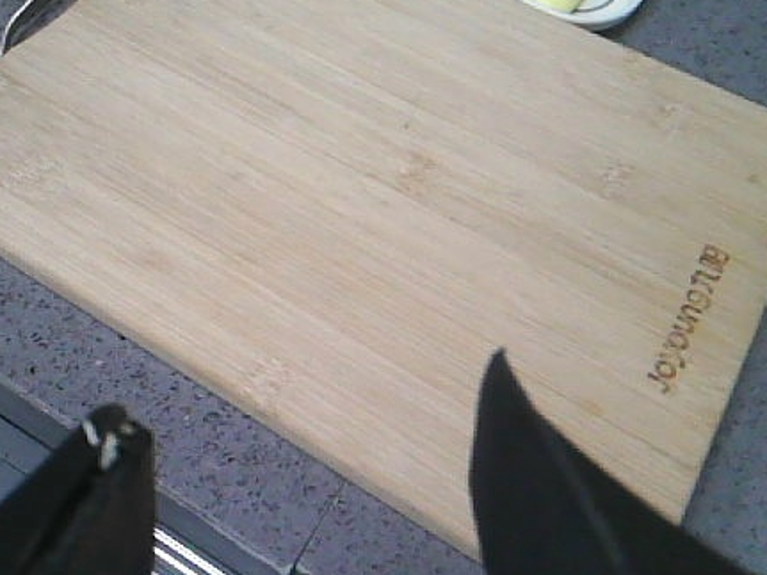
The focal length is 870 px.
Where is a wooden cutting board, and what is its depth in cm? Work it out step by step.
Location: (328, 171)
Opposite edges: (1, 58), (734, 382)
Apparent size = √((734 - 1)² + (382 - 58)²) = 801 px
Real size ≈ 32.8 cm
Distance = focal length · real size / apparent size = 870 · 32.8 / 801 = 35.6 cm
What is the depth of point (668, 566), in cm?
7.3
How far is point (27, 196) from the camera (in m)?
0.359
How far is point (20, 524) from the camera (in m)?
0.083
